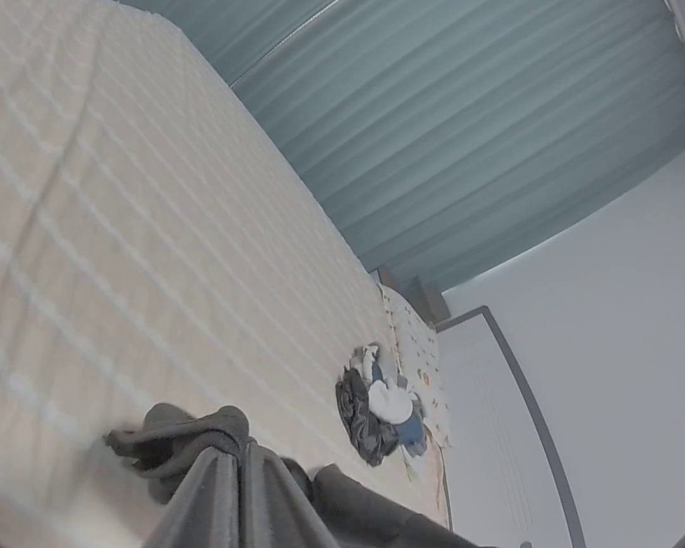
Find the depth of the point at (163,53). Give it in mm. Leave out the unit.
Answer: 780
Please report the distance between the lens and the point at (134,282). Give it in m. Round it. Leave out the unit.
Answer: 0.34
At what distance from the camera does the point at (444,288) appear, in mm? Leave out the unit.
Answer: 2167
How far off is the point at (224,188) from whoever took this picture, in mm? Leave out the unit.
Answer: 696
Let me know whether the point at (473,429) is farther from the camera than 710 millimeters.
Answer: Yes.
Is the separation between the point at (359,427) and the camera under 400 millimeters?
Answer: No.
